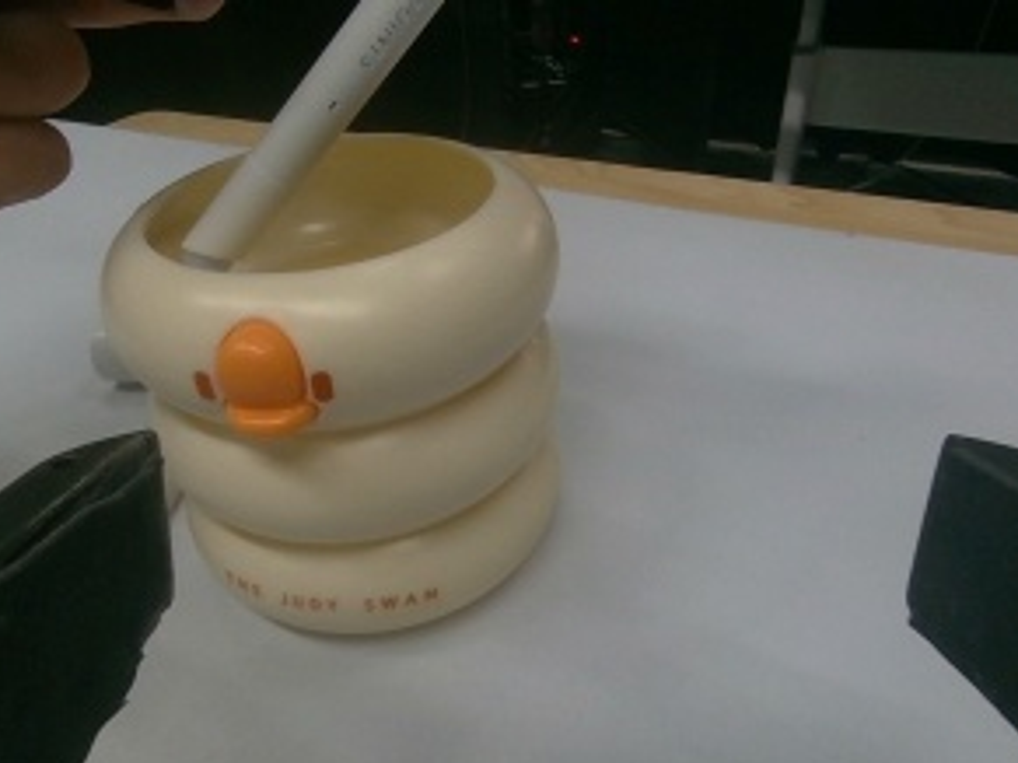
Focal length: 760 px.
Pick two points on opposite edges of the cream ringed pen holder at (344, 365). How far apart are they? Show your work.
Actual size ~ 8.9 cm
Edges: (148, 385), (554, 385)
Size in the image = 554 - 148 = 406 px
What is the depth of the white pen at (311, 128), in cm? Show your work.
Actual size ~ 1.1 cm
Edges: (285, 108), (329, 142)
Size in the image = sqrt((329 - 285)**2 + (142 - 108)**2) = 56 px
Distance = focal length * actual size / size in the image = 760 * 1.1 / 56 = 14.9 cm
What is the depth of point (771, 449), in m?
0.24
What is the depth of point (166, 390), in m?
0.15
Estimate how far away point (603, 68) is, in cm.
186.9
